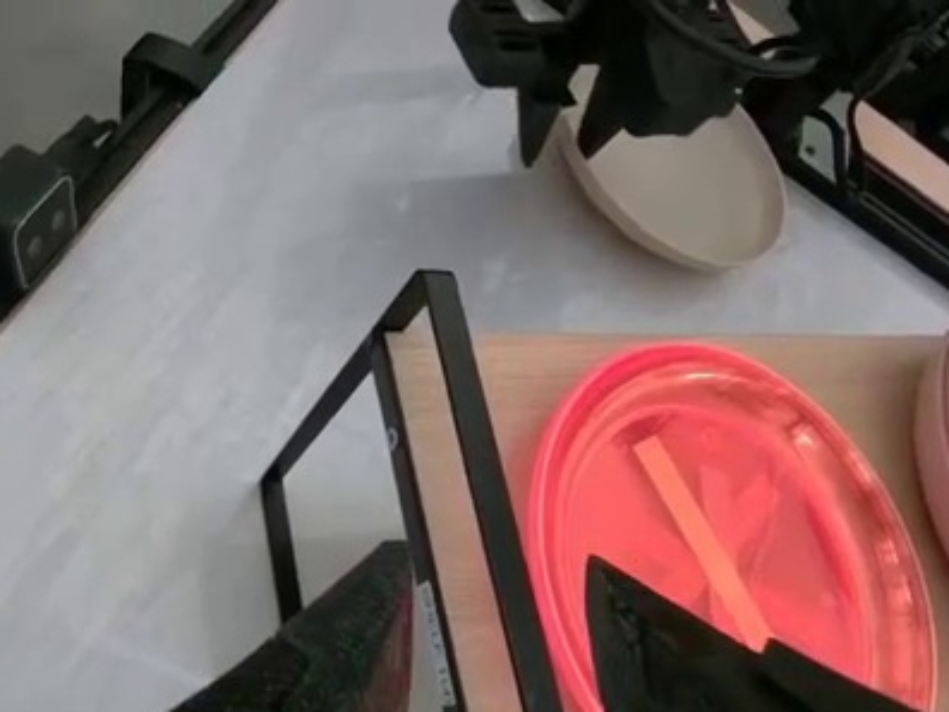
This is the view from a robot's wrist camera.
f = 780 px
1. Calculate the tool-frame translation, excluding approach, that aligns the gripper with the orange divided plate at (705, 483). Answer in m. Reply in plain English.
The sideways and vertical offset from the gripper's axis to the orange divided plate at (705, 483) is 0.089m right and 0.052m down.
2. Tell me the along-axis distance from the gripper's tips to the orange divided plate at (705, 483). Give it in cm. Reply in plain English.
The gripper's remaining advance to be level with the orange divided plate at (705, 483) is 14.6cm.
